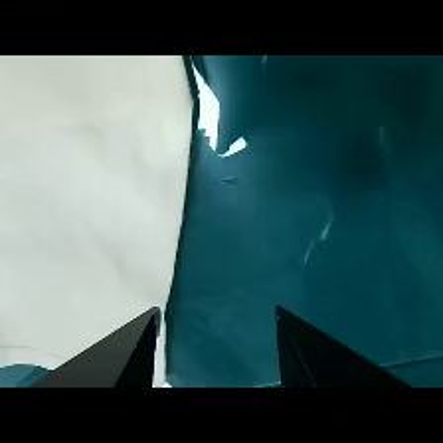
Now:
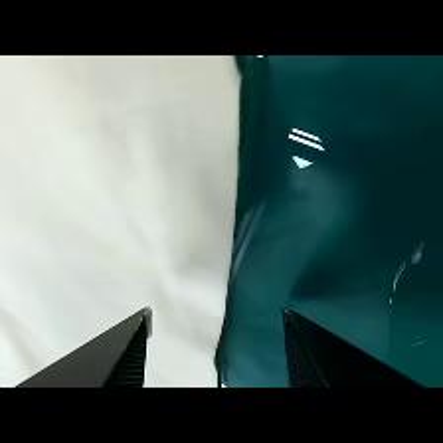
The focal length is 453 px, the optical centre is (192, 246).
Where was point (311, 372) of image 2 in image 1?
on the gripper
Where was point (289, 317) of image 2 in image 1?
on the gripper
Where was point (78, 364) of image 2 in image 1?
on the gripper
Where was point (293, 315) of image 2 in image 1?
on the gripper
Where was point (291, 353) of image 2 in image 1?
on the gripper
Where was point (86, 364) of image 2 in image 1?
on the gripper
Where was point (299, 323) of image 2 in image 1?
on the gripper
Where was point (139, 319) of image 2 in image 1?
on the gripper
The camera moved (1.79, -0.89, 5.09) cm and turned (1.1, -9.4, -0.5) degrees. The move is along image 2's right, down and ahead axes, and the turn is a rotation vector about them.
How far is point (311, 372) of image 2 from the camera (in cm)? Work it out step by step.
In image 1: it moves with the camera, so can't triangulate
Depth ≈ 15.5 cm
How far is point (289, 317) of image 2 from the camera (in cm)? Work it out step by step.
In image 1: it moves with the camera, so can't triangulate
Depth ≈ 18.0 cm
